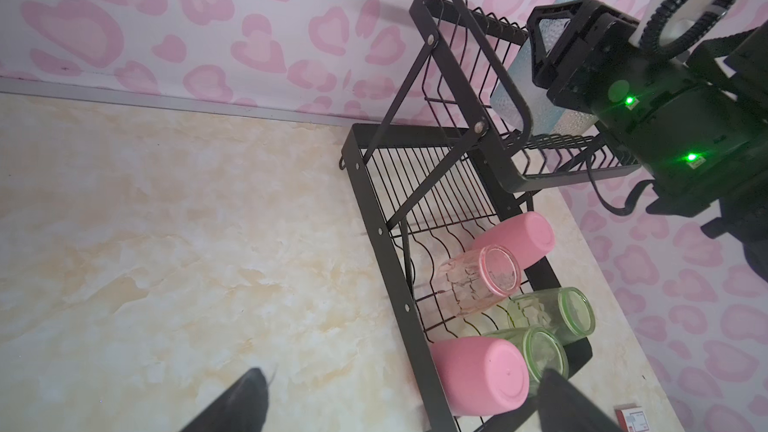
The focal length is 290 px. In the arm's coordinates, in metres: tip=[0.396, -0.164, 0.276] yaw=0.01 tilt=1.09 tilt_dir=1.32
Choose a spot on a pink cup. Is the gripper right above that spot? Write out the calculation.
Pink cup: pixel (480, 364)
Where the gripper would land: (279, 407)
Gap right in the image ≈ 0.162 m
Gap up in the image ≈ 0.030 m
Image right, in the arm's axes = (cos(yaw), sin(yaw)) = (cos(0.01), sin(0.01)) = (1.000, 0.010)
Image up, in the arm's axes = (-sin(yaw), cos(yaw)) = (-0.010, 1.000)
Move = gap right × image right + gap up × image up = 0.162 × (1.000, 0.010) + 0.030 × (-0.010, 1.000) = (0.162, 0.032) m
Goal = tip + move = (0.396, -0.164) + (0.162, 0.032) = (0.558, -0.132) m
Length of the move = √(0.162² + 0.032²) = 0.165 m
Lined up (within 0.02 m)? 0.165 ≥ 0.02, so no
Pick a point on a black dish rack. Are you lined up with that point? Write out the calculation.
Black dish rack: pixel (437, 178)
Where the gripper would land: (279, 407)
Gap right in the image ≈ 0.084 m
Gap up in the image ≈ 0.173 m
Image right, in the arm's axes = (cos(yaw), sin(yaw)) = (cos(0.01), sin(0.01)) = (1.000, 0.010)
Image up, in the arm's axes = (-sin(yaw), cos(yaw)) = (-0.010, 1.000)
Move = gap right × image right + gap up × image up = 0.084 × (1.000, 0.010) + 0.173 × (-0.010, 1.000) = (0.082, 0.174) m
Goal = tip + move = (0.396, -0.164) + (0.082, 0.174) = (0.478, 0.010) m
Length of the move = √(0.082² + 0.174²) = 0.192 m
Lined up (within 0.02 m)? 0.192 ≥ 0.02, so no
